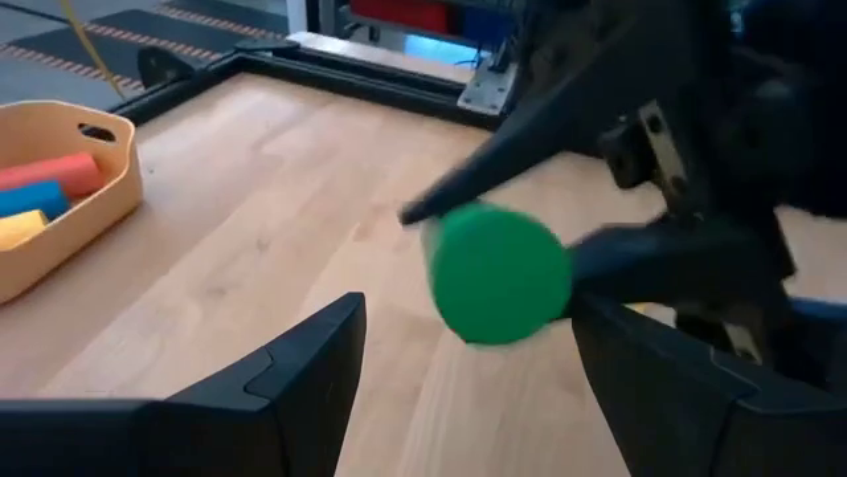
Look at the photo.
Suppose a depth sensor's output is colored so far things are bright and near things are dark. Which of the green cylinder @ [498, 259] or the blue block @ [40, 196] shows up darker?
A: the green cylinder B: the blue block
A
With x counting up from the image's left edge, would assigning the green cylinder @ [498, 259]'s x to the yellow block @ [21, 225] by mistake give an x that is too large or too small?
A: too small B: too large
B
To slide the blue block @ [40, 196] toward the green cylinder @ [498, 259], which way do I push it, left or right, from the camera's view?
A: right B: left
A
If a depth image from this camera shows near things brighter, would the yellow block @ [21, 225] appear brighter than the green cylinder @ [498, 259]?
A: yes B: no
B
